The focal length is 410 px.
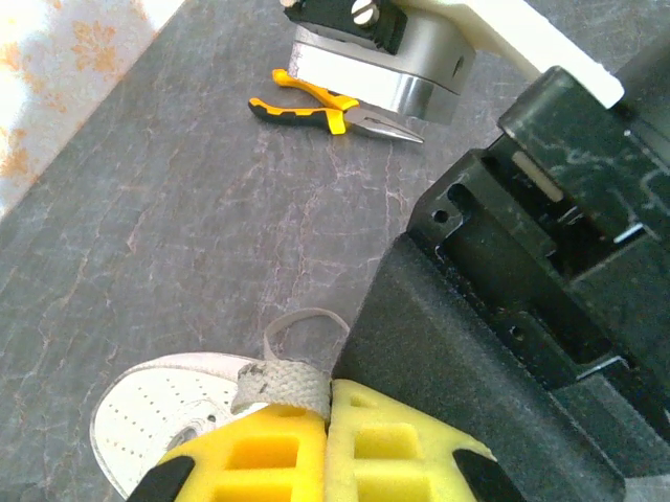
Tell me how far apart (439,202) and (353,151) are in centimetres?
26.7

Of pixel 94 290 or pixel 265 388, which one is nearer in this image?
pixel 265 388

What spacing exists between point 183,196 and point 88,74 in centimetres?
20.1

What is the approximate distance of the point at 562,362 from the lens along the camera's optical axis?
0.073 meters

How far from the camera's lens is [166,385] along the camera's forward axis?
21.9cm

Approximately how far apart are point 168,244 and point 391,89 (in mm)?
284

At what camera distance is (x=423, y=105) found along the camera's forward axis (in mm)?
92

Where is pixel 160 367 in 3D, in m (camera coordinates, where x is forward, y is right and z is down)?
(0.233, -0.096, 0.066)

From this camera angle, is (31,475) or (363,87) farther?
(31,475)

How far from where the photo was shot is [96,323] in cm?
31.2

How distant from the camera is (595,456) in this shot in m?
0.072

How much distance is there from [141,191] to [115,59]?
0.189m

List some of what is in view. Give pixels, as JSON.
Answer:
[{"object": "white lace", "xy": [277, 383]}]

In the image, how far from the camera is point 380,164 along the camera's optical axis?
322 mm

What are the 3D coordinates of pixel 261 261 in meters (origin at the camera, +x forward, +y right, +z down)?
(0.305, -0.051, 0.007)

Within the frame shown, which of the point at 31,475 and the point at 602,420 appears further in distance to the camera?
the point at 31,475

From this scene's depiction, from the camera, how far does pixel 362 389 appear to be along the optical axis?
0.085m

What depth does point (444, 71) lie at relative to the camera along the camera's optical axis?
90 mm
